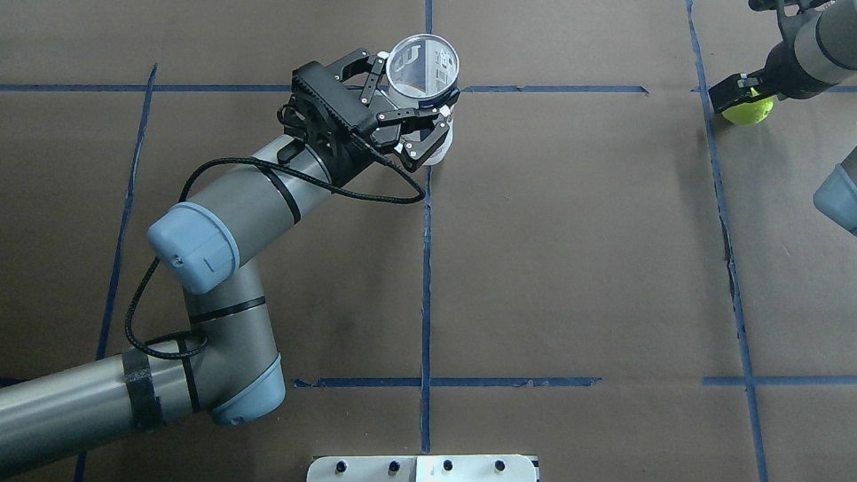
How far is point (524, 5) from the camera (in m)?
0.947
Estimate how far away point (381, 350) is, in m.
0.767
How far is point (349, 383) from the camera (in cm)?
75.6
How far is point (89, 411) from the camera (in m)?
0.539
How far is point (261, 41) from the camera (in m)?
0.927
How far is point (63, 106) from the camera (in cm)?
88.6
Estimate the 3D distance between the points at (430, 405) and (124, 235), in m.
0.454
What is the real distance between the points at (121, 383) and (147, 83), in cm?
48.1
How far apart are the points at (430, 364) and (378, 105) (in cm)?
33.7
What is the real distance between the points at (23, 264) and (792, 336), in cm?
98.6
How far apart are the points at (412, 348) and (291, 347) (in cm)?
14.9
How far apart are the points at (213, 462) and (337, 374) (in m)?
0.168
